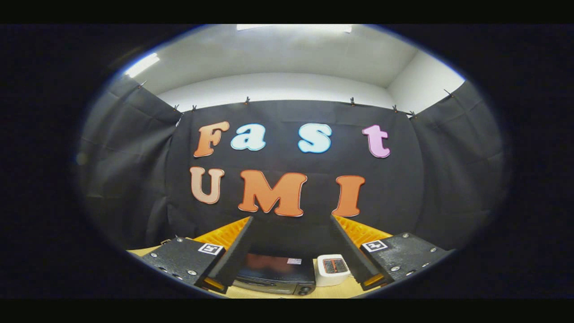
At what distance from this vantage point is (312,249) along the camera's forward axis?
0.677m

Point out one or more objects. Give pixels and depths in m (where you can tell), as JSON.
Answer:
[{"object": "small white toaster", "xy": [332, 269]}, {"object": "light wooden table", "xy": [332, 294]}, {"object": "toaster oven", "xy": [276, 273], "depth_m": 0.542}]

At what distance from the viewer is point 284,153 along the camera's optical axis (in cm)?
78.6

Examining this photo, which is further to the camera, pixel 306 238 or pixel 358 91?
pixel 358 91

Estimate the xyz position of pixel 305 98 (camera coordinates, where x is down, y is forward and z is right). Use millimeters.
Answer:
(-1000, 1654, 185)

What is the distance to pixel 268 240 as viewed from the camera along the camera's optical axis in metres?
0.701

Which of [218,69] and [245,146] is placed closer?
[245,146]

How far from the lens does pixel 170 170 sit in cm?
85.7

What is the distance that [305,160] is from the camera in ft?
2.534

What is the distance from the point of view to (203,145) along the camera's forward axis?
856 millimetres

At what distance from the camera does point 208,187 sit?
2.624ft

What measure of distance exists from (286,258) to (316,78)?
2.361 metres

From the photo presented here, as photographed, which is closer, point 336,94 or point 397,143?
point 397,143

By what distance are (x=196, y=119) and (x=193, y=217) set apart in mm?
836

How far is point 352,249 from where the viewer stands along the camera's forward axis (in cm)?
8.0

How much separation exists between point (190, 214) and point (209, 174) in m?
0.374

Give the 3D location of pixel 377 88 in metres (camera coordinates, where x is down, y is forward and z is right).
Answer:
(-1.513, 1.783, 1.447)

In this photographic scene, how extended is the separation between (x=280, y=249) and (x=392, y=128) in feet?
3.760
